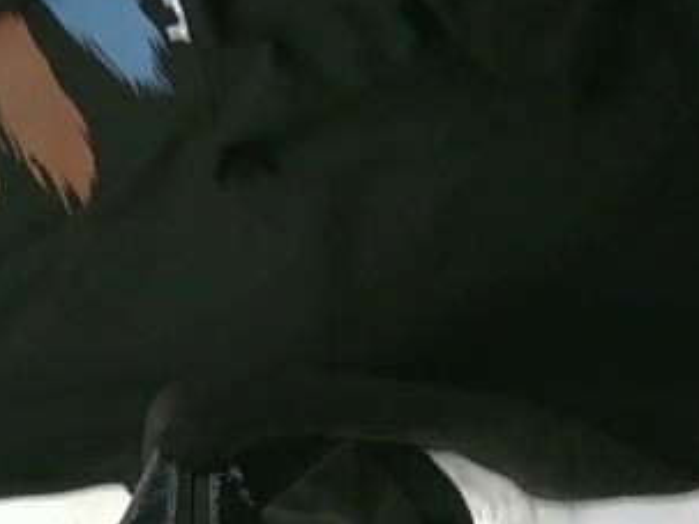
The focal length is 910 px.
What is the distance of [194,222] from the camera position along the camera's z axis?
0.341m

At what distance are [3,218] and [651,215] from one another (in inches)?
10.41

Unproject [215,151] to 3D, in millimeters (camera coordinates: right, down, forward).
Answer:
(-50, -41, 335)

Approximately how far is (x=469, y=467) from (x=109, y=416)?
14.7cm

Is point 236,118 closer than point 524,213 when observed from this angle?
No

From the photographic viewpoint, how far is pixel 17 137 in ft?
1.274

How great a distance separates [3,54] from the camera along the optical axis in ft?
1.294

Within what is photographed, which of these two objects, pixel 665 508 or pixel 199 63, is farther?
pixel 199 63

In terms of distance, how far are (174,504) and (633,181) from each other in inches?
7.93

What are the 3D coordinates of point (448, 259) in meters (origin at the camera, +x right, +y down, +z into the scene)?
(0.030, 0.000, 0.297)

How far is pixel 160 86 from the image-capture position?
354 millimetres

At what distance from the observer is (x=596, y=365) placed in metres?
0.277

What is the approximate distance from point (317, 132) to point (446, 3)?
0.059 m

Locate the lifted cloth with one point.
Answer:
(192,423)

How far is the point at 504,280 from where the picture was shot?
29.0 cm

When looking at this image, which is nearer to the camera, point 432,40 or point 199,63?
point 432,40

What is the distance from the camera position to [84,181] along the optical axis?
37.0cm

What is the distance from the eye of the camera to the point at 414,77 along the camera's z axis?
30.4 centimetres
